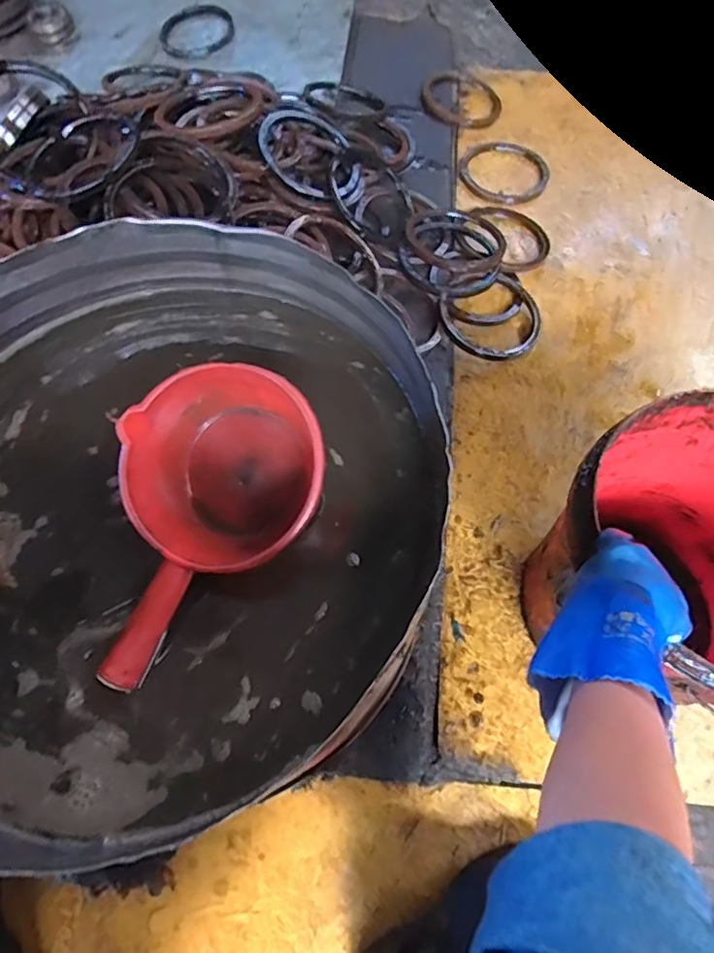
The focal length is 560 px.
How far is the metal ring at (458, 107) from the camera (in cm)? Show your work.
Edge pixels: (420, 100), (501, 100)
Physical size ≈ 20.0 cm
Apparent size = 501 - 420 = 81 px
Distance from the camera = focal length × physical size / apparent size = 560 × 20.0 / 81 = 138.3 cm
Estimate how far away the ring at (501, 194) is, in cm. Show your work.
Edge pixels: (458, 173), (549, 173)
Physical size ≈ 20.9 cm
Apparent size = 549 - 458 = 91 px
Distance from the camera = focal length × physical size / apparent size = 560 × 20.9 / 91 = 128.6 cm
